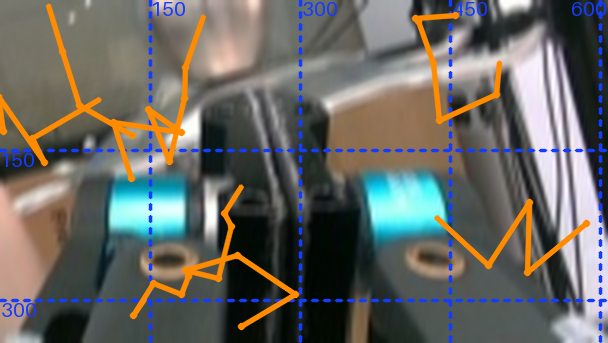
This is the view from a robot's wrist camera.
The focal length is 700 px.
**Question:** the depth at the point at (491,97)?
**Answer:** That's 2.11 meters.

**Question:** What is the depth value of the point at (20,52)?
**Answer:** The depth is 2.37 meters.

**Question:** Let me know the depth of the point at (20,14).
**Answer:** Around 2.36 meters.

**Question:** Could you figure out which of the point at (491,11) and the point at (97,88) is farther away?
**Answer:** Farther: the point at (97,88)

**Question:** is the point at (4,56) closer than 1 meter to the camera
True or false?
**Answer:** False.

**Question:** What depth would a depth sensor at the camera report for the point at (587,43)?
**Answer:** Estimated at 1.24 meters.

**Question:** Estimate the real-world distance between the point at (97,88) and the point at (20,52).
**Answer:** They're about 0.31 meters apart.

